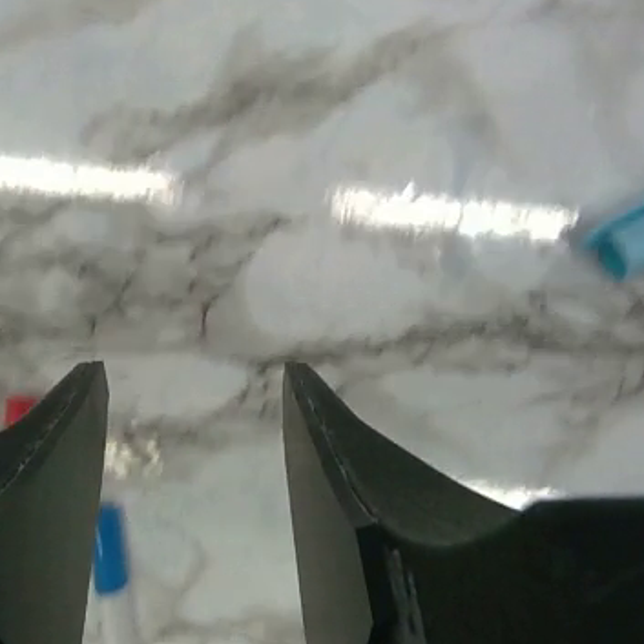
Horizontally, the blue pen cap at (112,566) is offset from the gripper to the left.
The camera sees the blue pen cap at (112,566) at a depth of 26 centimetres.
